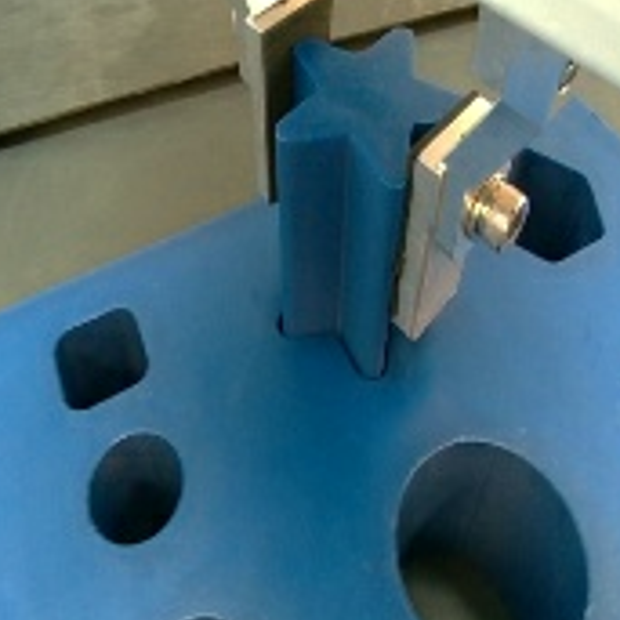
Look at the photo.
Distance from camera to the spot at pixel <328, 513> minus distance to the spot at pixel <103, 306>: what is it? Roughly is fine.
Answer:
around -3 cm
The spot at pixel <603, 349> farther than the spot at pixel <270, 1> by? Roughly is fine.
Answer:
around 2 cm
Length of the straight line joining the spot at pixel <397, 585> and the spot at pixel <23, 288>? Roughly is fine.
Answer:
around 18 cm
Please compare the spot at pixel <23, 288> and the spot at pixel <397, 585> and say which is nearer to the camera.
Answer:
the spot at pixel <397, 585>
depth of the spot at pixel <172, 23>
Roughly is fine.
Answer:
around 30 cm
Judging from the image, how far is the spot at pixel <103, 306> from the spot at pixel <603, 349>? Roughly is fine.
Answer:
around 14 cm
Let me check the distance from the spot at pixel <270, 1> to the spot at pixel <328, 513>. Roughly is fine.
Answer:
around 9 cm
